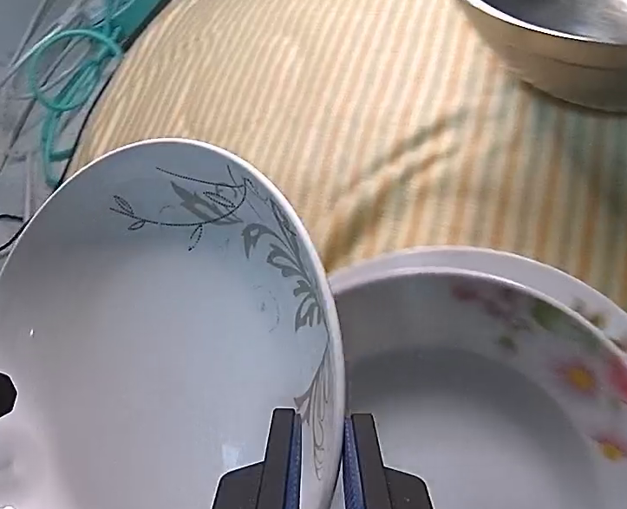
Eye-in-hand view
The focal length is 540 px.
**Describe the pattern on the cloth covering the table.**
The cloth has thin stripes in yellowish-orange and paler, greyish tones.

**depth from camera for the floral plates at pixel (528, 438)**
about 15.1 centimeters

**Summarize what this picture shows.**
A gripper holds the rim of a white dish with a grey leafy design above a striped cloth, beside other dishes with pink flowers and a metallic bowl.

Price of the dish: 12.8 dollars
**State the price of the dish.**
12.8 dollars

